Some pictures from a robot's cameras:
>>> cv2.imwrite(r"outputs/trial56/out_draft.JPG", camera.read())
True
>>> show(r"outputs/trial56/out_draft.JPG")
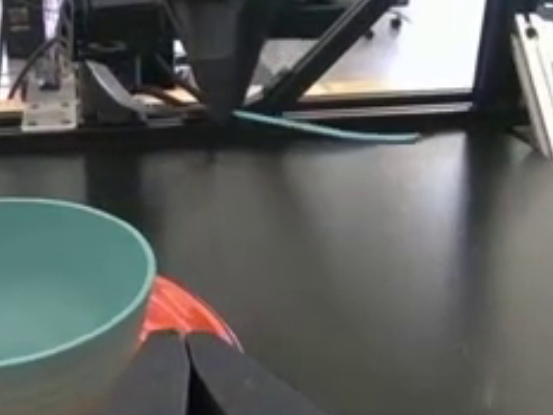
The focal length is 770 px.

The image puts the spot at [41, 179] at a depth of sixty centimetres.
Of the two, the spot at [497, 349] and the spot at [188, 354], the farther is the spot at [497, 349].
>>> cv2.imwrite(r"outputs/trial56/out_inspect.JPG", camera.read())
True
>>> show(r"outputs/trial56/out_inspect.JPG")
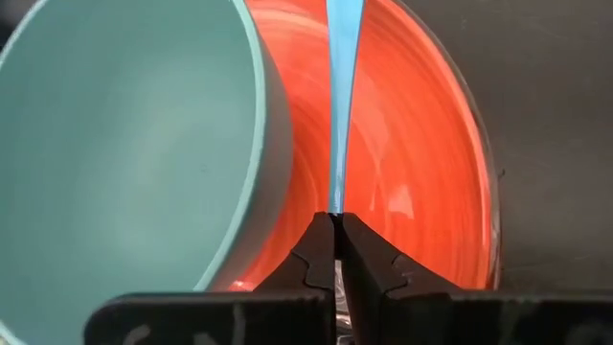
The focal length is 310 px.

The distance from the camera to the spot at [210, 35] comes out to fourteen centimetres.
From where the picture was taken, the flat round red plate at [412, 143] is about thirteen centimetres away.
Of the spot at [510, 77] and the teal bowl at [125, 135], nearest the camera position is the spot at [510, 77].
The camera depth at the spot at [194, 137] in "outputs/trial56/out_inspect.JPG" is seventeen centimetres.
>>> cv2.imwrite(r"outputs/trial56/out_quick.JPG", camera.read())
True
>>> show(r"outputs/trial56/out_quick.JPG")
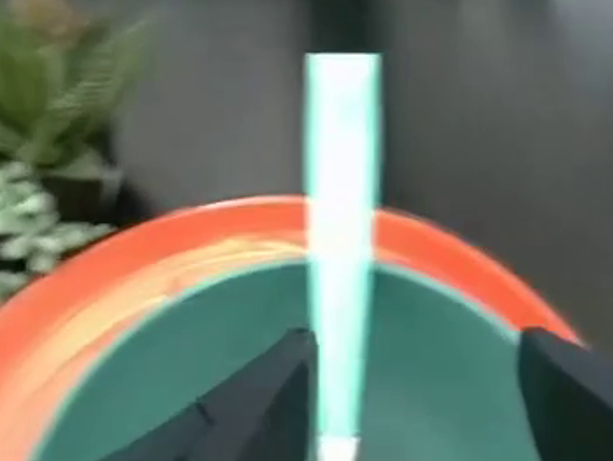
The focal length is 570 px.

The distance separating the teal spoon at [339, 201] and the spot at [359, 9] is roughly twenty-five centimetres.
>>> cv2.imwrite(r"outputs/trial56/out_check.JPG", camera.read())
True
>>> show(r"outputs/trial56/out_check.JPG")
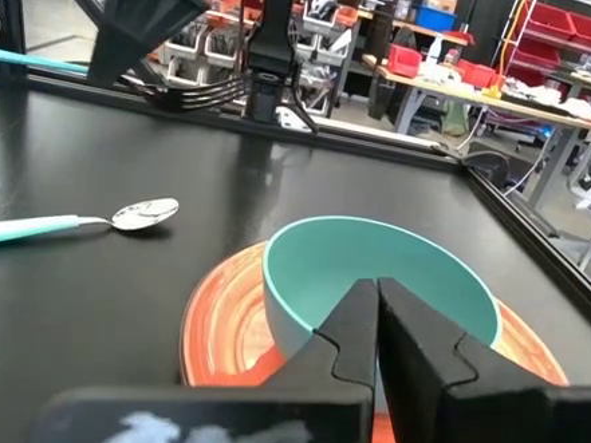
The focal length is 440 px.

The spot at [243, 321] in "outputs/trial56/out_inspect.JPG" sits four centimetres from the camera.
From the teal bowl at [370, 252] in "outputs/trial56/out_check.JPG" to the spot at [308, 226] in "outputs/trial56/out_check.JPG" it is six centimetres.
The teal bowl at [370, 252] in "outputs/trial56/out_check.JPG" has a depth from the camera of thirty-three centimetres.
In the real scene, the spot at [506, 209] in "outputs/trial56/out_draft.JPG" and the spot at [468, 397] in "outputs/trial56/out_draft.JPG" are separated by twenty-three centimetres, point to point.
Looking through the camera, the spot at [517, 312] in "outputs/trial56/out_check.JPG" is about forty-one centimetres away.
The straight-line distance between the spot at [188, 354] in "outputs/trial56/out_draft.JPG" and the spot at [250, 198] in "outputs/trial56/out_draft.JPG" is fifty centimetres.
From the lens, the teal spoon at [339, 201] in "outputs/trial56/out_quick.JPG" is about sixteen centimetres away.
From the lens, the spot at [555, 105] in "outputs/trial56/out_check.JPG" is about two hundred fifty centimetres away.
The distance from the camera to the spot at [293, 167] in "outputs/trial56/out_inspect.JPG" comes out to fifteen centimetres.
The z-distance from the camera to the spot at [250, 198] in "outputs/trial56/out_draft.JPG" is fifty-nine centimetres.
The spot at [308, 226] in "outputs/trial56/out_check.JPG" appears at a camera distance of thirty centimetres.
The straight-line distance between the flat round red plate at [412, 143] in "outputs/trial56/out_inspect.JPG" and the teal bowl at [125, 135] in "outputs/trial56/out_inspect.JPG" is fifteen centimetres.
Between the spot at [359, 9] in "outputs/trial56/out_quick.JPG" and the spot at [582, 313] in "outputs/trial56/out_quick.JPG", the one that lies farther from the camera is the spot at [359, 9] in "outputs/trial56/out_quick.JPG".
